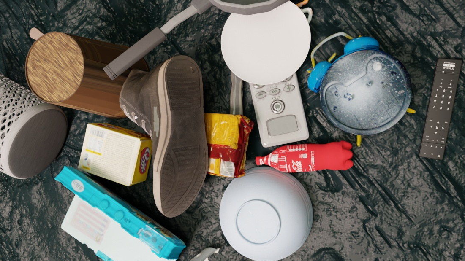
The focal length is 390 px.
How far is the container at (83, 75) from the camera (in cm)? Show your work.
Opposite edges: (25, 58), (125, 80)
Real span parallel to the image plane ≈ 16.2 cm
Apparent span = √((125 - 25)² + (80 - 58)²) = 102 px
Distance = focal length × real span / apparent span = 390 × 16.2 / 102 = 61.9 cm
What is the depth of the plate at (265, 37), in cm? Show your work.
Opposite edges: (220, 41), (310, 41)
Real span parallel to the image plane ≈ 13.7 cm
Apparent span = 310 - 220 = 90 px
Distance = focal length × real span / apparent span = 390 × 13.7 / 90 = 59.4 cm
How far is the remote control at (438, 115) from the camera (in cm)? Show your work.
Opposite edges: (449, 59), (430, 158)
Real span parallel to the image plane ≈ 14.1 cm
Apparent span = √((449 - 430)² + (158 - 59)²) = 101 px
Distance = focal length × real span / apparent span = 390 × 14.1 / 101 = 54.4 cm
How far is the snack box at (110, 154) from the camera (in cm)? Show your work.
Opposite edges: (82, 144), (150, 163)
Real span parallel to the image plane ≈ 12.0 cm
Apparent span = √((150 - 82)² + (163 - 144)²) = 71 px
Distance = focal length × real span / apparent span = 390 × 12.0 / 71 = 65.9 cm
